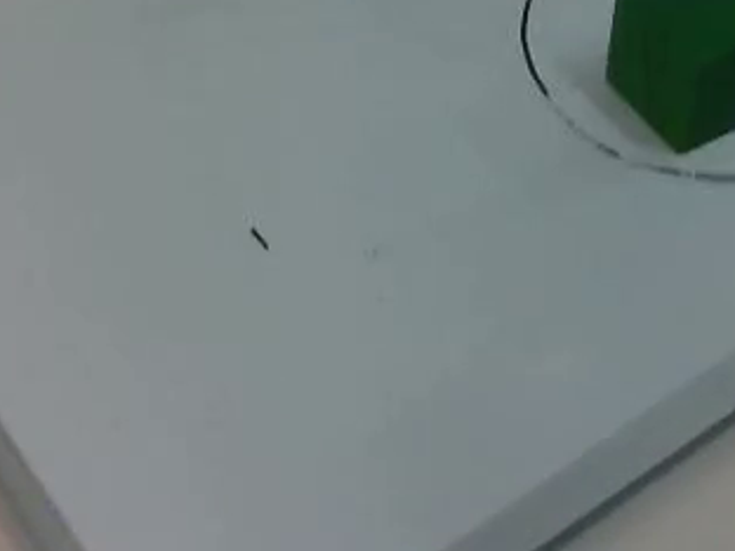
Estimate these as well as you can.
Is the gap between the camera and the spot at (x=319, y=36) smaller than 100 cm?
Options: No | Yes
Yes
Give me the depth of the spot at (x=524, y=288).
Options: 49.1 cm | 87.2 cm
49.1 cm
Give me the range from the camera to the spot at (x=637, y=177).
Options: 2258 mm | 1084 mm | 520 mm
520 mm
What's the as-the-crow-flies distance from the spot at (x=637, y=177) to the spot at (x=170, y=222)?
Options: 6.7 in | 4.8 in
6.7 in
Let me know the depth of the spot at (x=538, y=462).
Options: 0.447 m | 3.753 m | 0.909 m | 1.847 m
0.447 m
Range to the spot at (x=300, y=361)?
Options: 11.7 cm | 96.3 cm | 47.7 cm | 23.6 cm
47.7 cm
